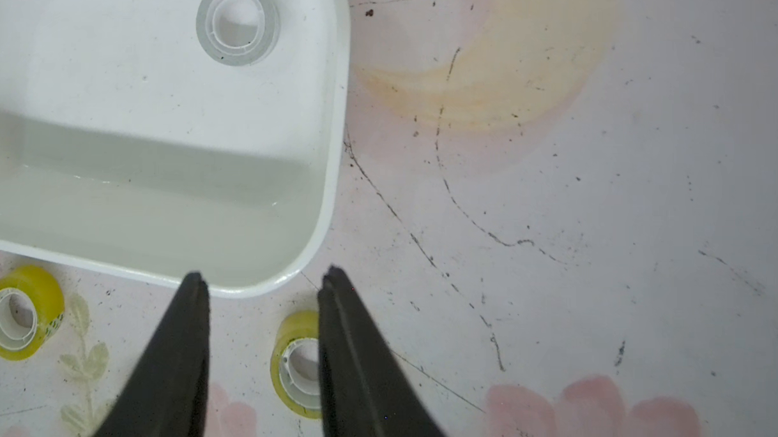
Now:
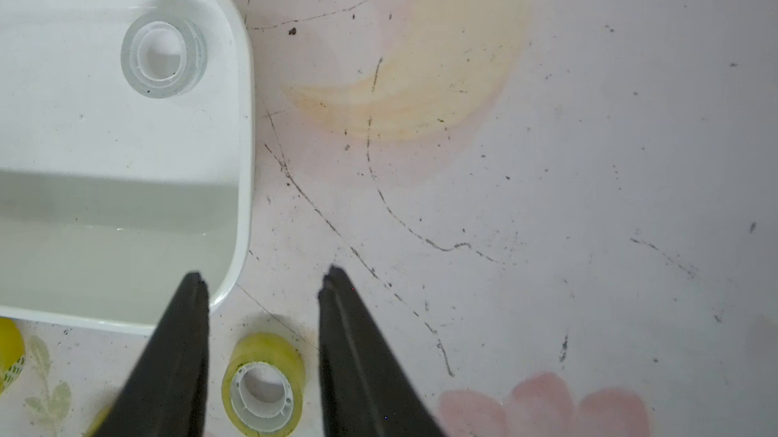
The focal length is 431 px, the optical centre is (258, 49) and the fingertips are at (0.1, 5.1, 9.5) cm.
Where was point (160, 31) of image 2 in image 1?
out of view
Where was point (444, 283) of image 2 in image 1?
[504, 278]
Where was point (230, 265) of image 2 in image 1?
[308, 240]
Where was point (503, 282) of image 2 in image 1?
[563, 282]
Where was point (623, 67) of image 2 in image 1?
[705, 80]
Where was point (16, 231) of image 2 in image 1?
[68, 187]
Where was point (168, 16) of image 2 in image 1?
out of view
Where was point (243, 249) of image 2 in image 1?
[323, 226]
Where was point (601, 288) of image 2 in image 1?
[663, 297]
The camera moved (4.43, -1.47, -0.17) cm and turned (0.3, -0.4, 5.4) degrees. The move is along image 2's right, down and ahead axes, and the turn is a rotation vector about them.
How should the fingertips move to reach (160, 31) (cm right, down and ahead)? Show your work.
Match in image 1: out of view, so can't triangulate
Depth by eye ≈ 24.7 cm
Right of the camera = (x - centre x) * depth / focal length = (160 - 258) * 24.7 / 431 = -5.6 cm
Down from the camera = (y - centre y) * depth / focal length = (31 - 49) * 24.7 / 431 = -1.0 cm
From the fingertips = (right, down, depth) - fingertips = (-5.6, -1.0, 24.7) - (0.1, 5.1, 9.5) = (-5.7, -6.1, 15.2) cm
Is that point where the fingertips would close? no
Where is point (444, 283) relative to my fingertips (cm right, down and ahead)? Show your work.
Match in image 1: (504, 278)
Lens distortion: small
Corrected for the turn = (504, 278) rotated by (-0.3, 0.4, -5.4) degrees = (529, 257)
Parallax in x = 529 - 444 = 85 px
Pixels from centre = 529 - 258 = 271 px
Depth = (focal length * move right - pixels from centre * move ahead) / parallax = (431 * 4.43 - 271 * (-0.17)) / 85 = (1909.33 - (-46.07)) / 85 = 1955.4 / 85 = 23.0 cm
Right of the camera ≈ 10.0 cm
Down from the camera ≈ 11.7 cm
From the fingertips = (right, down, depth) - fingertips = (10.0, 11.7, 23.0) - (0.1, 5.1, 9.5) = (9.9, 6.6, 13.5) cm
Is that point where the fingertips would close? no
